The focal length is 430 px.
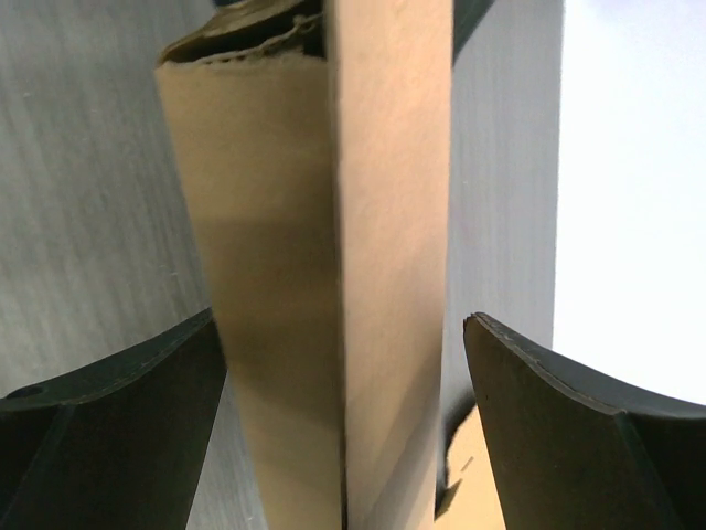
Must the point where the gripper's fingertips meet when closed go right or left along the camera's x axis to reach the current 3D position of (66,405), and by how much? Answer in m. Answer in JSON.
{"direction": "left", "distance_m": 0.041}

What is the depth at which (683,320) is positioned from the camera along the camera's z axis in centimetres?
61.1

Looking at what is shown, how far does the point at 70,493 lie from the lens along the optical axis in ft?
0.22

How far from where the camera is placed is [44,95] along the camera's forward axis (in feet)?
0.61

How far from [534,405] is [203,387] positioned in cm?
8.7

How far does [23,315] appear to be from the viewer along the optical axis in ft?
0.63

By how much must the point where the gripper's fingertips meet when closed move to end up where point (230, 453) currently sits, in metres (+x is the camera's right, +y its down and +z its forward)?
(-0.079, 0.106, 0.133)

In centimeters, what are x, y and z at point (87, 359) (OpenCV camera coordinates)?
(-13.4, 4.7, 21.4)

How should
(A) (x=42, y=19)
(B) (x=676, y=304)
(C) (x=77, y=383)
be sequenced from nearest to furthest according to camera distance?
1. (C) (x=77, y=383)
2. (A) (x=42, y=19)
3. (B) (x=676, y=304)

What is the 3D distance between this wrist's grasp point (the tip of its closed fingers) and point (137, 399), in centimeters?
7.7

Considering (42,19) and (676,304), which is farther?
(676,304)

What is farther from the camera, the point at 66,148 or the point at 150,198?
the point at 150,198

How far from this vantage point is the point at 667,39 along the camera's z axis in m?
0.53

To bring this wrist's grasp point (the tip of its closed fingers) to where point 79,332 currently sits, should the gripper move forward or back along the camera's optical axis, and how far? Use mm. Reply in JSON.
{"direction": "forward", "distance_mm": 61}

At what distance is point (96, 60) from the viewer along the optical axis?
19.9 centimetres

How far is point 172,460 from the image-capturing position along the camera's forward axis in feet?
0.33

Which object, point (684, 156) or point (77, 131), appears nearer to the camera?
point (77, 131)

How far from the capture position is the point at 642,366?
0.67 metres

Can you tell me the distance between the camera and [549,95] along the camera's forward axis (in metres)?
0.56

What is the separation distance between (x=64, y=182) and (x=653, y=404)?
23.0 centimetres

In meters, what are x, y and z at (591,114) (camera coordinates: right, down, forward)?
(0.337, -0.214, 0.608)

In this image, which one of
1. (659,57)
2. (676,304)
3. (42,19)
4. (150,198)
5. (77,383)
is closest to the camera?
(77,383)

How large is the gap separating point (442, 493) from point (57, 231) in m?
0.48

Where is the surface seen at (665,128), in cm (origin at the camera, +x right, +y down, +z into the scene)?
(40.6, -17.7, 55.8)

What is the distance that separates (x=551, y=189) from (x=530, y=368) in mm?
577

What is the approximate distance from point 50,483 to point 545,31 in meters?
0.62

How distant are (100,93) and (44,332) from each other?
0.12 metres
